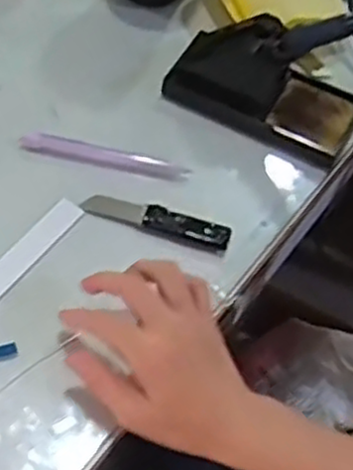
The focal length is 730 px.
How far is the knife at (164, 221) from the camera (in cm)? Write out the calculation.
Edge pixels: (86, 199), (229, 243)
Real size across the line of sight ≈ 11.7 cm
Apparent size = sqrt((229 - 86)^2 + (243 - 199)^2) = 150 px
Distance from the camera = focal length * real size / apparent size = 730 * 11.7 / 150 = 56.9 cm
